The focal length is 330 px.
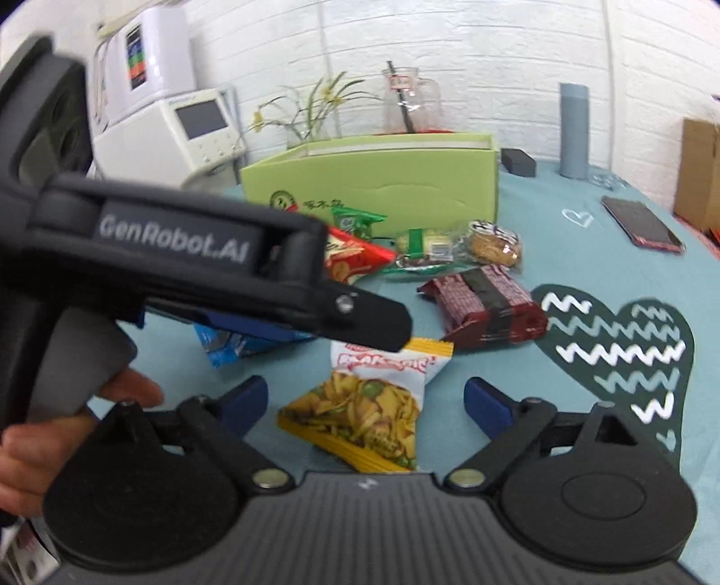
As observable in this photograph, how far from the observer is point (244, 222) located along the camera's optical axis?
0.223 ft

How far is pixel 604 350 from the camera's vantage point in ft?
0.582

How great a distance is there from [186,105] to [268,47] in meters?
0.263

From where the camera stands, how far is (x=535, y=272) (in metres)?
0.261

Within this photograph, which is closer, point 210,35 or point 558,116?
point 558,116

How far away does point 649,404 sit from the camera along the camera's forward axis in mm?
135

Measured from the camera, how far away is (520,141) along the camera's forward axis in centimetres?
65.5

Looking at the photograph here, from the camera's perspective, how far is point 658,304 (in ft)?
0.658

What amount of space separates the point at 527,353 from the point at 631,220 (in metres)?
0.303

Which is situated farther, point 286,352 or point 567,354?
point 286,352

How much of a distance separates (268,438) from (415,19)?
2.693 feet

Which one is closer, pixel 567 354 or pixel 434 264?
pixel 567 354

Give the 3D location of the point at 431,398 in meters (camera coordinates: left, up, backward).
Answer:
(-0.032, -0.053, -0.172)

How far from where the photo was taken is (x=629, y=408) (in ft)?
0.452

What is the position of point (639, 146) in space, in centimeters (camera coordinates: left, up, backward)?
(-63.9, 36.5, -54.2)

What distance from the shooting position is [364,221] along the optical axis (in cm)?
30.6

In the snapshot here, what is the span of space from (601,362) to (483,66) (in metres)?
0.698

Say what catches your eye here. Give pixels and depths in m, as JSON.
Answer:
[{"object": "yellow-topped snack packet", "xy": [369, 405], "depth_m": 0.132}, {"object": "table", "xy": [585, 278], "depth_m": 0.244}]
